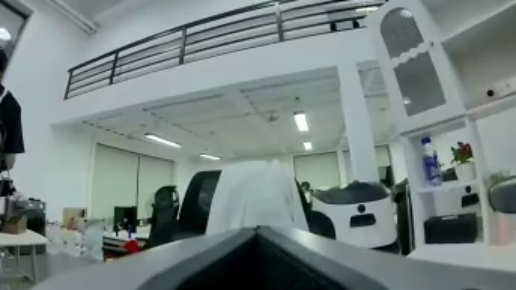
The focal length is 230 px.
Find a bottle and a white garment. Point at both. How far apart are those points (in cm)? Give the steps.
Bottle: at (429, 158), depth ~ 81.6 cm
White garment: at (256, 193), depth ~ 57.1 cm
Gap in the image plane ~ 73.4 cm
Depth gap = 81.6 - 57.1 = 24.5 cm
Straight-line distance = sqrt(gap in the image plane**2 + depth gap**2) = sqrt(73.4**2 + 24.5**2) = 77.4 cm
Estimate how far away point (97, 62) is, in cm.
381.7
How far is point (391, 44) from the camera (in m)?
0.98
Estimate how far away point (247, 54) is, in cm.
289.1
